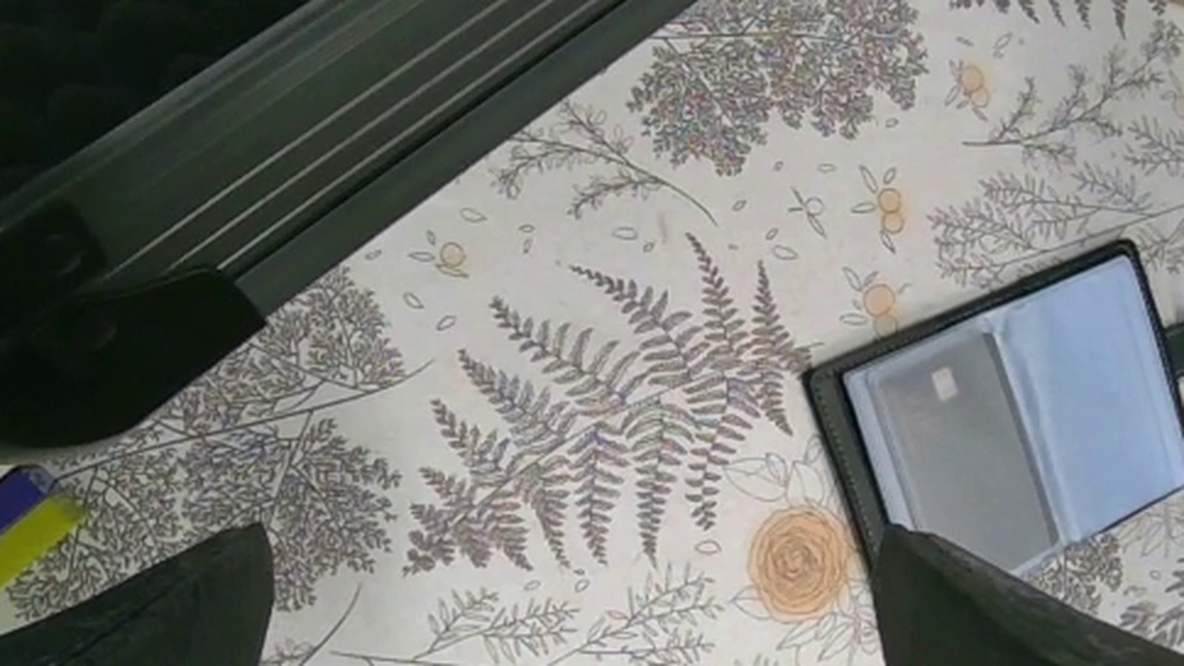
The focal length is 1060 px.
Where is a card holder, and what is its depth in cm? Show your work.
Location: (1004, 417)
Endpoints: (1011, 284), (1113, 526)
Span in pixels = √((1113 − 1011)² + (526 − 284)²) = 263 px
Physical span ≈ 10.2 cm
Distance from the camera = focal length × physical span ÷ span in pixels = 1060 × 10.2 ÷ 263 = 41.1 cm
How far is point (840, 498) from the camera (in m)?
0.38
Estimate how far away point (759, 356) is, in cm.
36.5
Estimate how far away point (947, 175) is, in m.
0.39
